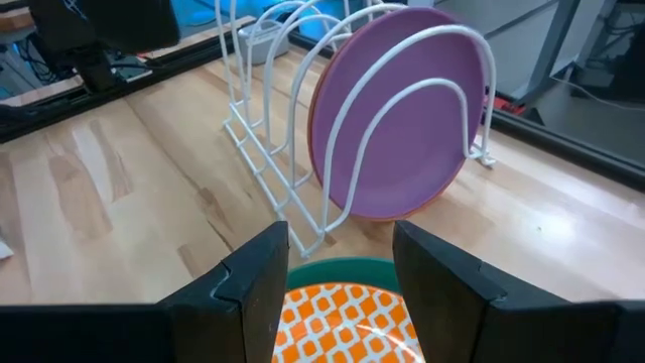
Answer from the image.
Prompt: Right or left: which way to slide the gripper toward the purple plate at column 413, row 160? Reply in plain English.
Response: That's right.

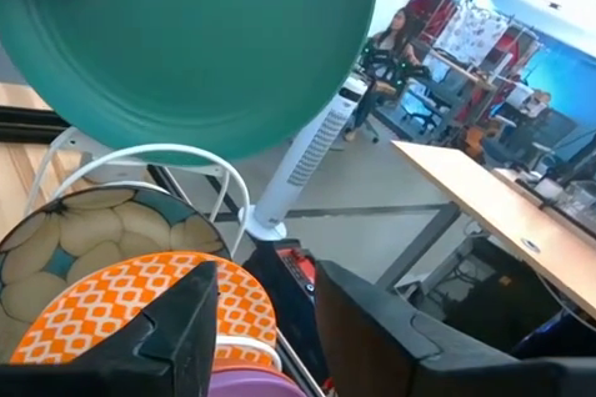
Prompt: Right or left: which way to slide the gripper toward the speckled plate at column 108, row 225? Reply in plain English.
Response: That's left.

